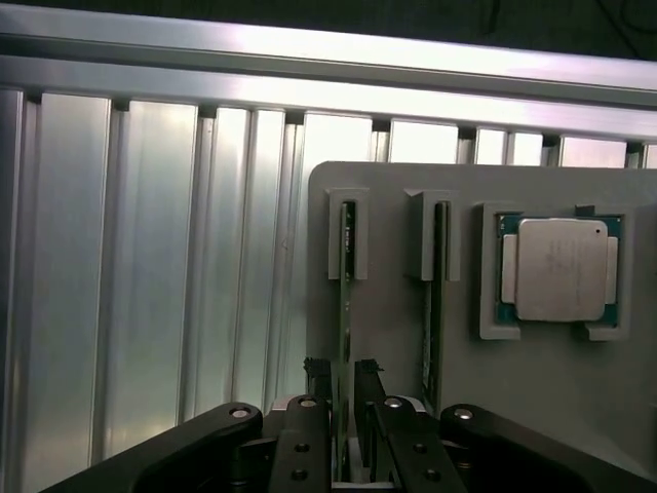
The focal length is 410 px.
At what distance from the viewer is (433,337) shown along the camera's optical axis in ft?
0.536

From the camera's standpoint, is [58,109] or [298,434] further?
[58,109]

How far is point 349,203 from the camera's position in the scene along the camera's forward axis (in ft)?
0.517

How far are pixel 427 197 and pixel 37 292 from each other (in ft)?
0.586

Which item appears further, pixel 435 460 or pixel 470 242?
pixel 470 242

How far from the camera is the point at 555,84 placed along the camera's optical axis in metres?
0.186

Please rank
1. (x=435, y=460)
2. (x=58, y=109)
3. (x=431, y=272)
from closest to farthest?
(x=435, y=460) → (x=431, y=272) → (x=58, y=109)

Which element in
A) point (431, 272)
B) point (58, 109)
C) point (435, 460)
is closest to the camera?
point (435, 460)

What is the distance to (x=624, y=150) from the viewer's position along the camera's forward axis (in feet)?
0.613

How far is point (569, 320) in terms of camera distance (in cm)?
16.8

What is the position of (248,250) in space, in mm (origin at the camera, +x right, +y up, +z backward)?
(-36, 1, -186)

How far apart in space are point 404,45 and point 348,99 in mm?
36

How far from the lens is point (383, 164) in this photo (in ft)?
0.588

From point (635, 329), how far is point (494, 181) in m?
0.094

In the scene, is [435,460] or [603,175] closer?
[435,460]

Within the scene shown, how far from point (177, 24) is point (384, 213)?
0.127m

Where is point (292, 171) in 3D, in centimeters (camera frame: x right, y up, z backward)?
(-1.6, 3.7, -18.6)

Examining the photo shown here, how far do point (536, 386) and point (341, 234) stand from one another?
4.52 inches

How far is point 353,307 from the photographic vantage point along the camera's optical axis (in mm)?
179

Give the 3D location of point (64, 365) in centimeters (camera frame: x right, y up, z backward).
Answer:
(-12.2, -5.3, -18.5)

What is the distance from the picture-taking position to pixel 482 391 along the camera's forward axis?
7.15 inches

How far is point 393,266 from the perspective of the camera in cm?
17.9

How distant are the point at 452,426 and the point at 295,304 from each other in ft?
0.327
